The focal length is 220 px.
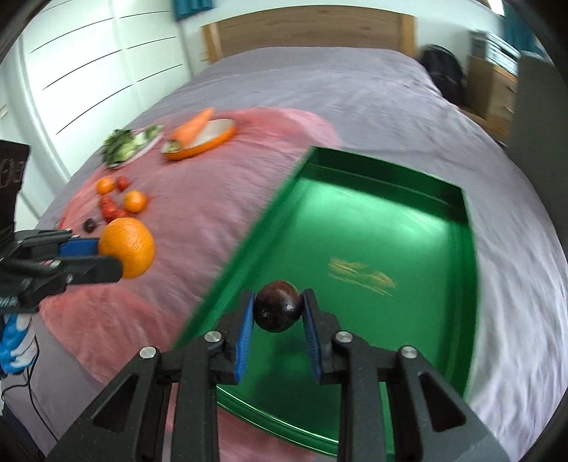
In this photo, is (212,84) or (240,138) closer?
(240,138)

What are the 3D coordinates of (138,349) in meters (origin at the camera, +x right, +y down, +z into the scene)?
(-0.126, 0.101, 0.150)

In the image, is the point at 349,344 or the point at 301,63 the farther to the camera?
the point at 301,63

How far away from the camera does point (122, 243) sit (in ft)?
0.348

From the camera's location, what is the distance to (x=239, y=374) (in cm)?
6.6

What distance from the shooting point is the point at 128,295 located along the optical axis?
0.188m

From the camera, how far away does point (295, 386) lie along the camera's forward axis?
13.6 cm

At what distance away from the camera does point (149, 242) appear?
11.9 cm

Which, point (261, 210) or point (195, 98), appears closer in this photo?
point (261, 210)

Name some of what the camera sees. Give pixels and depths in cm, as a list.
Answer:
- carrot (194, 133): 40.5 cm
- green tray (408, 227): 21.1 cm
- dark plum (278, 310): 10.3 cm

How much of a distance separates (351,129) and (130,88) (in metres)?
1.474

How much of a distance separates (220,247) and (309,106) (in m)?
0.441

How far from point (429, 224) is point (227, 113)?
48.5 centimetres

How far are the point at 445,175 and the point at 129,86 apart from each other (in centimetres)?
166.7

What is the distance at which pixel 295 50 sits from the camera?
90.9cm

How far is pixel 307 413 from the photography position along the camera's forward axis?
121 millimetres

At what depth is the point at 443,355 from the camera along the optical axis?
0.409ft

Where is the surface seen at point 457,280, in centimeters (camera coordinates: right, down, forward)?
(18.2, 4.2, 16.2)
